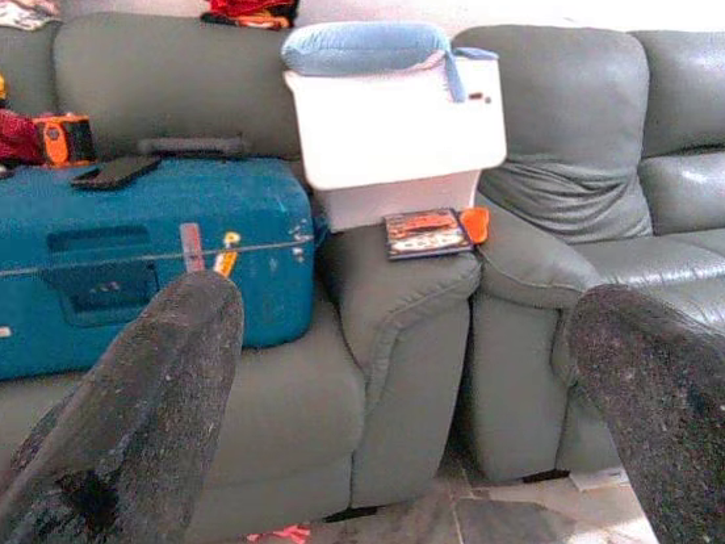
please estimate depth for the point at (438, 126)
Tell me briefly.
Maybe 93.0cm.
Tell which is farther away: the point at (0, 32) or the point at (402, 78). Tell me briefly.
The point at (0, 32) sits farther back.
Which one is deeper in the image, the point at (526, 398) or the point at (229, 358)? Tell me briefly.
The point at (526, 398) is the more distant one.
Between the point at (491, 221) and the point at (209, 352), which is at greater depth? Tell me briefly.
It's the point at (491, 221).
